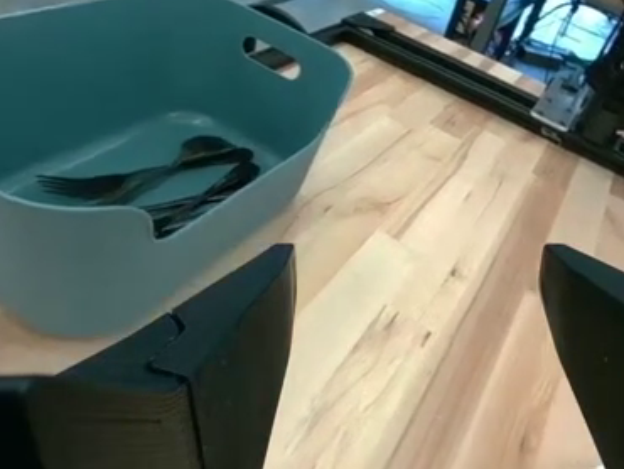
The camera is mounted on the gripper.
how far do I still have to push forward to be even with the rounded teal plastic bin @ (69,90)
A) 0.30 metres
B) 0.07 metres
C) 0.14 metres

A)

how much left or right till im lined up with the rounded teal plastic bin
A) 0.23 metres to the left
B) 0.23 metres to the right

A)

